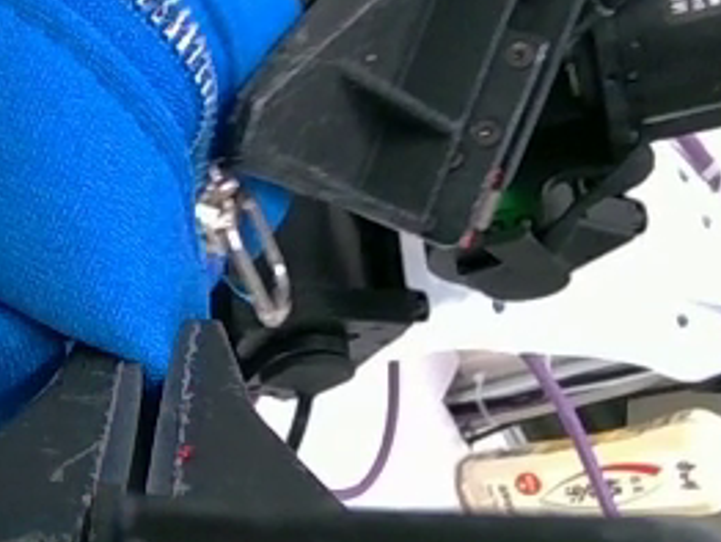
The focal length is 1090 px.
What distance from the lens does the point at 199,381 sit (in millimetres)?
115

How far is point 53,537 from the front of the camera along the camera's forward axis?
0.239 ft

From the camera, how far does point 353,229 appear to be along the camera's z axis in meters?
0.457

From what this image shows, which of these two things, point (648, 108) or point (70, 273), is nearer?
point (70, 273)

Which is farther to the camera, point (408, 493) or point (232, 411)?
point (408, 493)

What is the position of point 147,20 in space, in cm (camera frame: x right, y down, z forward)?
(-2.5, -3.0, 12.6)

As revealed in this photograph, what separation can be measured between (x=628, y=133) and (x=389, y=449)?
424 mm

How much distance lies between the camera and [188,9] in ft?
0.442

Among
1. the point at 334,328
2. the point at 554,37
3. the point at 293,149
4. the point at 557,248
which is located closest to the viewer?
the point at 293,149

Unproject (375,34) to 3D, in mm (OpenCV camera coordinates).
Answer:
(3, -47, 214)

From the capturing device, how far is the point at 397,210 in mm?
238

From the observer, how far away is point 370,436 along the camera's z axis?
716mm

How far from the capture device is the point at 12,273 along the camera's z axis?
0.112 metres

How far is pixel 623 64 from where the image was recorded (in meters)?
0.311

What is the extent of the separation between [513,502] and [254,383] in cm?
37.1

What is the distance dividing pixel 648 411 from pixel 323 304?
1.341 ft

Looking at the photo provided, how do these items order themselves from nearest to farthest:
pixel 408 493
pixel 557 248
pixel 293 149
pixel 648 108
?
pixel 293 149 → pixel 648 108 → pixel 557 248 → pixel 408 493

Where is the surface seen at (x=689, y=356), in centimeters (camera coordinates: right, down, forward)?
(14.9, 3.8, 52.3)

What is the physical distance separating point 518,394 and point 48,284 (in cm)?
73.4

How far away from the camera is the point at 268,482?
8.9 cm

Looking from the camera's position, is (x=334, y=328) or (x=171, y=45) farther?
(x=334, y=328)

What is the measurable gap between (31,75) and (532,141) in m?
0.257

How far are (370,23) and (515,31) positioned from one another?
5.1 centimetres
